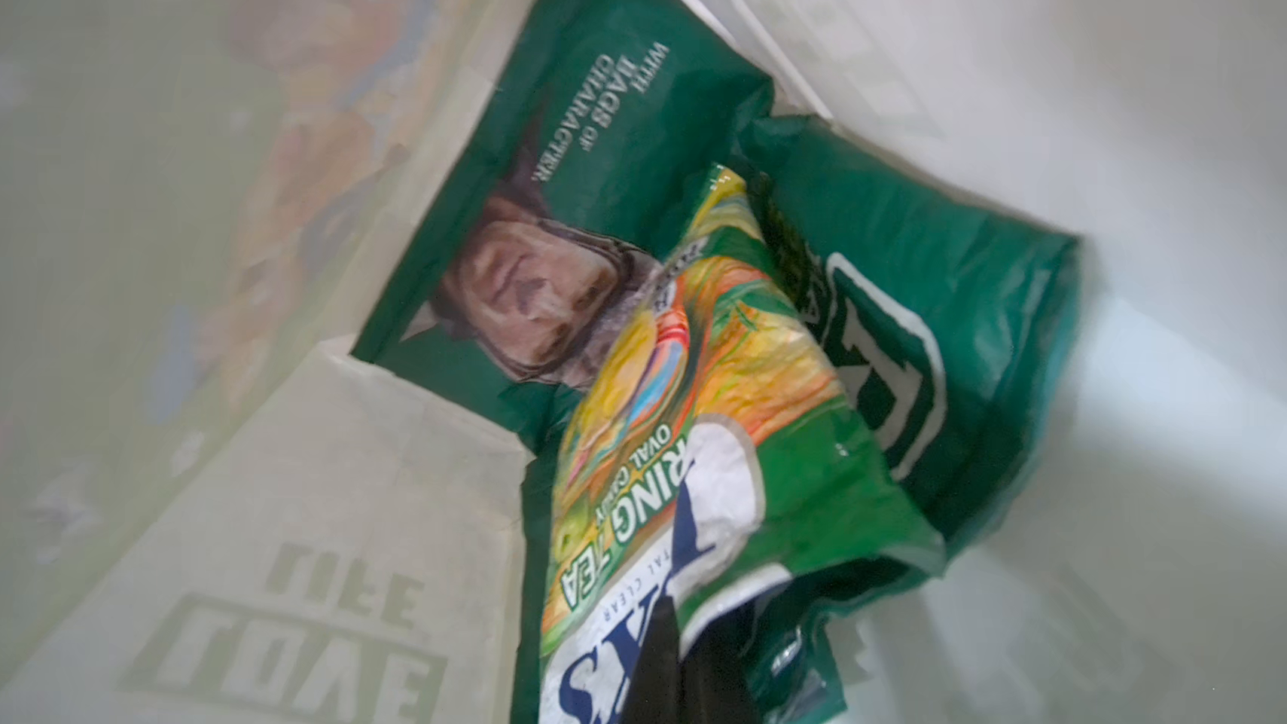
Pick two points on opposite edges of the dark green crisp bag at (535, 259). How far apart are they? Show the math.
Actual span: about 17.8 cm
Edges: (456, 400), (680, 3)
Span in pixels = sqrt((680 - 456)^2 + (400 - 3)^2) = 456 px
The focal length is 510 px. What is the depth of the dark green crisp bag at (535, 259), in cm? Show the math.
Depth = focal length * actual span / span in pixels = 510 * 17.8 / 456 = 19.9 cm
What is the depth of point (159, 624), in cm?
13.3
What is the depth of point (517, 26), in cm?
18.1
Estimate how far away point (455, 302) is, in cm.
21.2
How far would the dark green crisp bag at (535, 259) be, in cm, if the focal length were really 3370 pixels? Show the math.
Depth = focal length * actual span / span in pixels = 3370 * 17.8 / 456 = 131.5 cm
